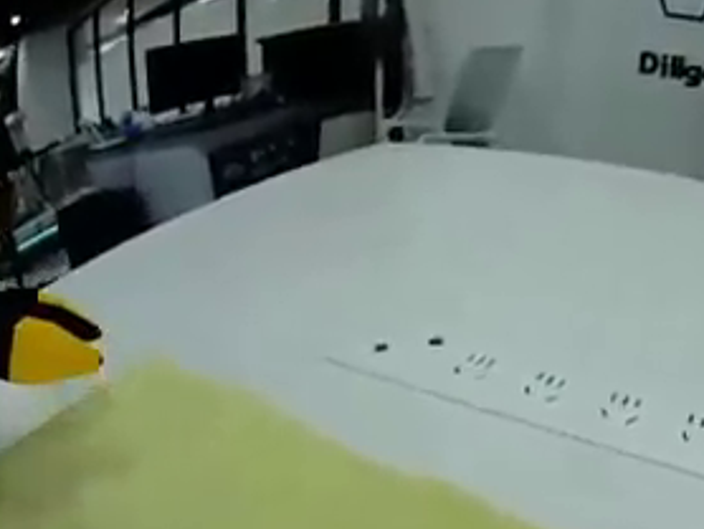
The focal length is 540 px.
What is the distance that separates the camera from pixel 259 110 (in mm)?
2334

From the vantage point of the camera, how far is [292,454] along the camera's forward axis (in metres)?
0.23

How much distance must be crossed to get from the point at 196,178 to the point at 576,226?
1842 millimetres

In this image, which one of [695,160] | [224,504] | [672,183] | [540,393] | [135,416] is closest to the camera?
[224,504]

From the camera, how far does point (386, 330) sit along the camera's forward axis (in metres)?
0.34

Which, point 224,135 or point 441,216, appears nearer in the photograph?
point 441,216

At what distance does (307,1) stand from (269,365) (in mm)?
3917

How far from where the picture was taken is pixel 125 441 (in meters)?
0.26

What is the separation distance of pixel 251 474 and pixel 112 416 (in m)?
0.12

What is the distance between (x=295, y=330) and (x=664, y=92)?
2.27 metres

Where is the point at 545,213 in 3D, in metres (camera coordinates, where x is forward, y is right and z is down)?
(0.527, 0.195, -0.056)

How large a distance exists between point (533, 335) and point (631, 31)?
89.88 inches

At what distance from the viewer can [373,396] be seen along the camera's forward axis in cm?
27.5

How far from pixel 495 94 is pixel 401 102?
64.2 cm

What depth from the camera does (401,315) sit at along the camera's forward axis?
353mm

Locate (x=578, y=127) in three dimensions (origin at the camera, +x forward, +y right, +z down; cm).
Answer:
(229.2, 99.3, -67.8)

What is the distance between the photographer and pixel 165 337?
38.4 centimetres

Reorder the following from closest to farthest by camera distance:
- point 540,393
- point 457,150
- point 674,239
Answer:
point 540,393 → point 674,239 → point 457,150

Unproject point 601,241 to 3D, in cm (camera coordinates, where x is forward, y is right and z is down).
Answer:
(44.3, 21.9, -2.6)

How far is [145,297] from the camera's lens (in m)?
0.47

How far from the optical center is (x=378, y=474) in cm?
21.2

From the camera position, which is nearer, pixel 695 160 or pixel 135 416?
pixel 135 416

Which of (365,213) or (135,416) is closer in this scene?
(135,416)
